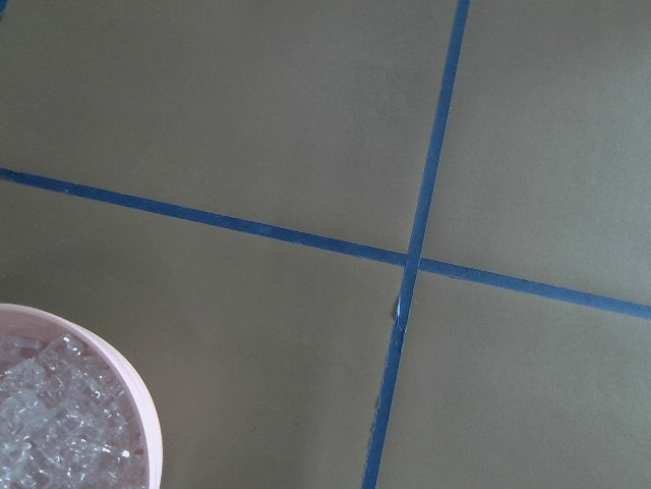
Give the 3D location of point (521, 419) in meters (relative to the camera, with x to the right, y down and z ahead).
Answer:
(0.146, 0.132, 0.353)

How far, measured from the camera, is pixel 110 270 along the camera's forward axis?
37.7 cm

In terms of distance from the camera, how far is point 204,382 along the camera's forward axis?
0.36 metres

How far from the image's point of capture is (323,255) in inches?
14.80

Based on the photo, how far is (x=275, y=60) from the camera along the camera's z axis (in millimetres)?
404

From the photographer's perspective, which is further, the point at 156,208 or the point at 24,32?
the point at 24,32

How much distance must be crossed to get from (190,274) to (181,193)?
0.07 meters

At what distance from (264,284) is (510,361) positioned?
0.20 metres

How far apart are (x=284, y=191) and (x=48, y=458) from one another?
24.7cm

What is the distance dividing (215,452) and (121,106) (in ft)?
0.96

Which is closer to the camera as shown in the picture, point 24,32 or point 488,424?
point 488,424

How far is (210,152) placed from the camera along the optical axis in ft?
1.28

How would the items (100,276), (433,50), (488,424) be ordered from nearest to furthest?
1. (488,424)
2. (100,276)
3. (433,50)

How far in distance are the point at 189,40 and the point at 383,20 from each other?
0.17 metres

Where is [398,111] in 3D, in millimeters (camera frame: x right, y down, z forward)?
(60, -110, 395)

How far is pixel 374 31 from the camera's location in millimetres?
407

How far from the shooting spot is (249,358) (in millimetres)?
364

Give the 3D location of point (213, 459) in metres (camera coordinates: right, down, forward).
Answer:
(-0.085, 0.162, 0.352)

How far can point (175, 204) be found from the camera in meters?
0.39

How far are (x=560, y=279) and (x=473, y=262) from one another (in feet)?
0.23

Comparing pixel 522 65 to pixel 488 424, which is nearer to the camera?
pixel 488 424

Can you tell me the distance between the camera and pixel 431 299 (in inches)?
14.53

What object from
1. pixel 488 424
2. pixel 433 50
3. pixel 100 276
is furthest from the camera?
pixel 433 50
